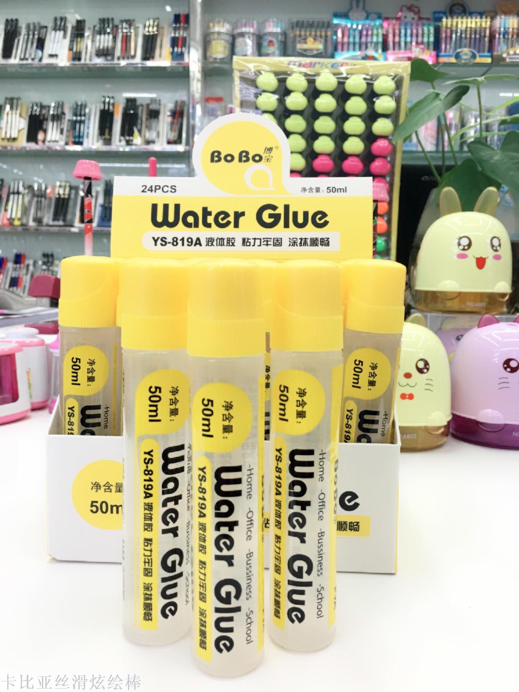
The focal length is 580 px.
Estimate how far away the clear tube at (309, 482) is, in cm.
23.0
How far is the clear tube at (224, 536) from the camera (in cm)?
21.5
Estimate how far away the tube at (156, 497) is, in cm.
23.3
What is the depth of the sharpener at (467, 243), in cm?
54.4
